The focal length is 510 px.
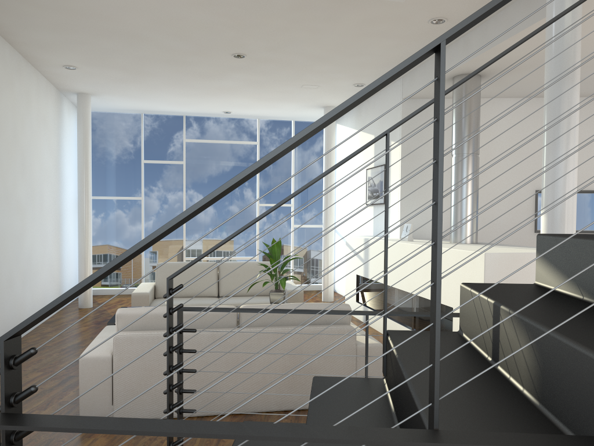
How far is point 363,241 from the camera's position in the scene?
5.14 metres

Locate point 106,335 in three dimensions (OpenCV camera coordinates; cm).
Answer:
(-111, 58, 300)

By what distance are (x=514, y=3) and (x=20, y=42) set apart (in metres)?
3.64

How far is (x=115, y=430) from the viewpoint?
810 mm

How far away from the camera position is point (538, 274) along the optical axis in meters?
1.68

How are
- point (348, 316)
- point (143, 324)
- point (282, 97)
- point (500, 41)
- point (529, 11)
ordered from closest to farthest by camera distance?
1. point (143, 324)
2. point (348, 316)
3. point (529, 11)
4. point (500, 41)
5. point (282, 97)

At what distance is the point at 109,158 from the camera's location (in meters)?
6.79

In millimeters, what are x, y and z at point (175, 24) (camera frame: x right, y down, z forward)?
(-863, -1503, 3653)

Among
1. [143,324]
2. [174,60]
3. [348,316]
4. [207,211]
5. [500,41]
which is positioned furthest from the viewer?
[207,211]

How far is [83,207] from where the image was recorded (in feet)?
18.9

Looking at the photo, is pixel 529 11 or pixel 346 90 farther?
pixel 346 90

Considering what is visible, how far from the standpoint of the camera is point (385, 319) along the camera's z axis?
66.8 inches

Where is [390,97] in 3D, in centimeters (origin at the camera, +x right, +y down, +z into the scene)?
(96, -142, 528)

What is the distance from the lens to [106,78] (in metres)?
5.10

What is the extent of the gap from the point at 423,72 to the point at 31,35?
318 centimetres

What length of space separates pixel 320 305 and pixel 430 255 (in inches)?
48.5

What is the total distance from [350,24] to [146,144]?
4048mm

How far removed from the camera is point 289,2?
3261mm

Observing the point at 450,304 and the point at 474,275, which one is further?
the point at 450,304

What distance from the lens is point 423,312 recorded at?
72.2 inches

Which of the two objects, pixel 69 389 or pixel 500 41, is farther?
pixel 500 41

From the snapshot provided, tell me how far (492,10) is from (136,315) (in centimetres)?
230

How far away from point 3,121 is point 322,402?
365 centimetres
